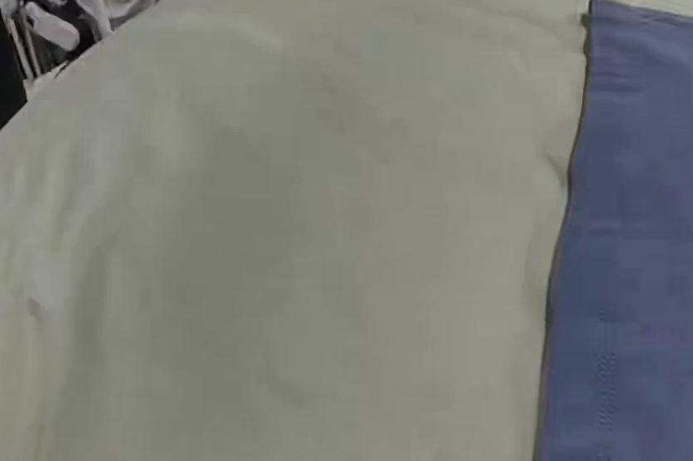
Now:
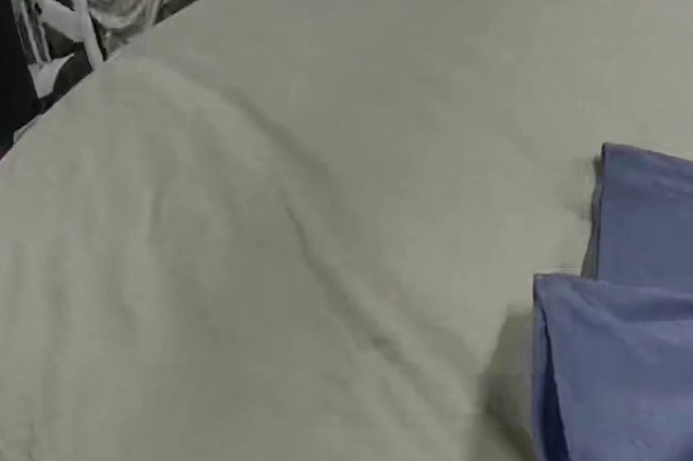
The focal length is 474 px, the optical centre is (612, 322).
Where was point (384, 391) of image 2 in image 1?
[397, 161]
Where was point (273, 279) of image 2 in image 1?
[294, 110]
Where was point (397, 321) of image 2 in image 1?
[411, 119]
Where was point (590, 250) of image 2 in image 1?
[585, 76]
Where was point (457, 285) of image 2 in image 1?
[466, 96]
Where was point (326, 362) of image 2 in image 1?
[343, 149]
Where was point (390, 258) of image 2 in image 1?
[404, 86]
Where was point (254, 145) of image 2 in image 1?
[273, 43]
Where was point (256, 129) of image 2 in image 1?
[274, 34]
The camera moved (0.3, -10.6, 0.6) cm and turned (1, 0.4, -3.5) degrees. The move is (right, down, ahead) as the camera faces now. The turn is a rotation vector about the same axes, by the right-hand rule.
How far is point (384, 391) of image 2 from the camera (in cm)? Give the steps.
In image 1: (397, 161)
Lens distortion: too large to triangulate
Estimated depth ≈ 18.8 cm
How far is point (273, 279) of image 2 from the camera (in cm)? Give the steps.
In image 1: (294, 110)
Lens distortion: too large to triangulate
Estimated depth ≈ 20.9 cm
